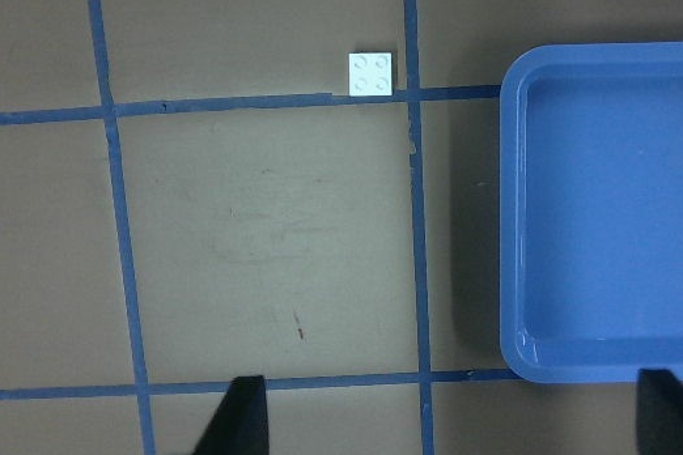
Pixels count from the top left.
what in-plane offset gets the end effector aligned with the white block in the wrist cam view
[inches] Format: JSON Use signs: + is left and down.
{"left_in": 1.5, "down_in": -3.9}

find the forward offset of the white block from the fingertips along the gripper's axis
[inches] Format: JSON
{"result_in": 12.4}

